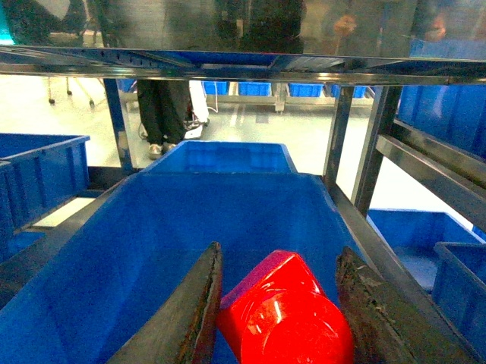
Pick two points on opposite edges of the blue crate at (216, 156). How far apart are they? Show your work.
Real size ≈ 34.1 cm
Endpoints: (163, 156), (289, 156)
Apparent size = 289 - 163 = 126 px
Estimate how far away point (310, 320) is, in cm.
7.5
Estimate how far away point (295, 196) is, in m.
0.553
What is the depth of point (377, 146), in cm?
87.9
